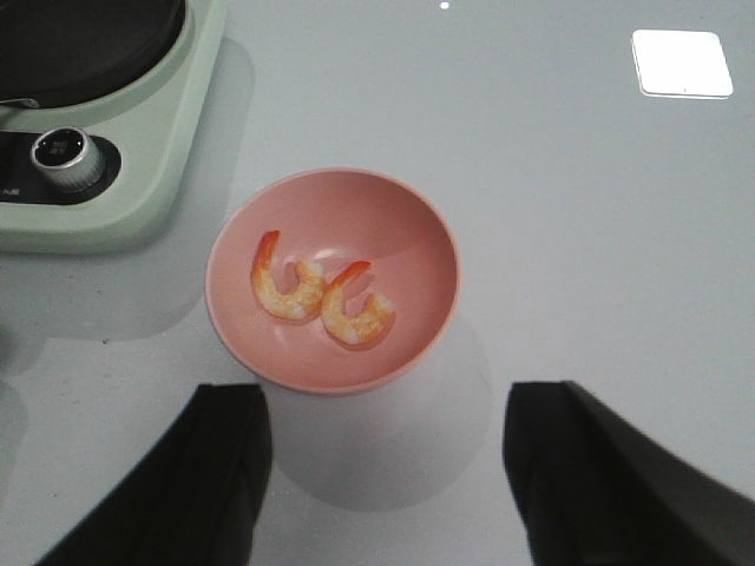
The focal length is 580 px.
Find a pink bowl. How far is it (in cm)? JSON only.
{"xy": [336, 217], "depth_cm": 35.3}
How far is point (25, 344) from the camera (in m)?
0.353
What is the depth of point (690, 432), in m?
0.320
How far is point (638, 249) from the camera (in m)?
0.376
